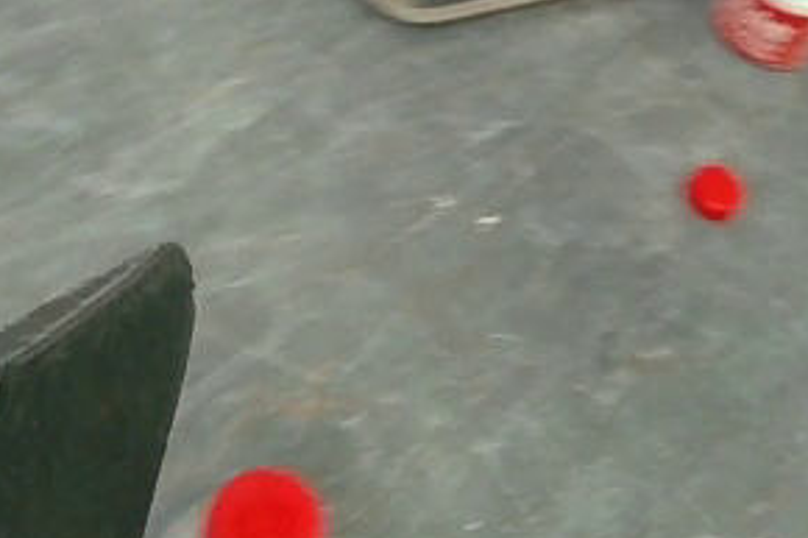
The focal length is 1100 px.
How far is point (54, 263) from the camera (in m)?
0.491
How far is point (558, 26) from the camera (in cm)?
65.9
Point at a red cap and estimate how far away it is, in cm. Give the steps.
Position in the image: (266, 533)
Endpoints: (204, 535), (324, 535)
Size in the image = 324 − 204 = 120 px
Physical size ≈ 3.0 cm
Depth = focal length × physical size / size in the image = 1100 × 3.0 / 120 = 27.5 cm
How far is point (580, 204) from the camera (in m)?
0.587
